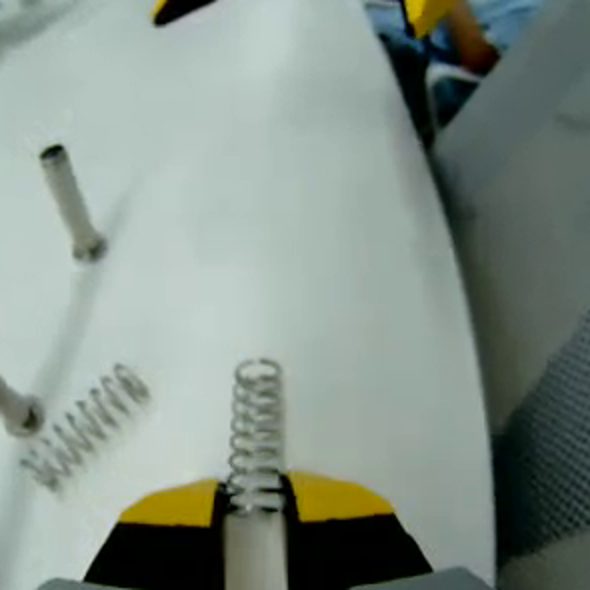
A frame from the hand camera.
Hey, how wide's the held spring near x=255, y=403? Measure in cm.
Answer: 1.8 cm.
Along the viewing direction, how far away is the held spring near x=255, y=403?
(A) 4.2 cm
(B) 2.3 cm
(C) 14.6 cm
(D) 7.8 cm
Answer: C
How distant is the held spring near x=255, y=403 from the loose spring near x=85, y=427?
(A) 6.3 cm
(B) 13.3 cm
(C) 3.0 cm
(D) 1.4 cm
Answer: A
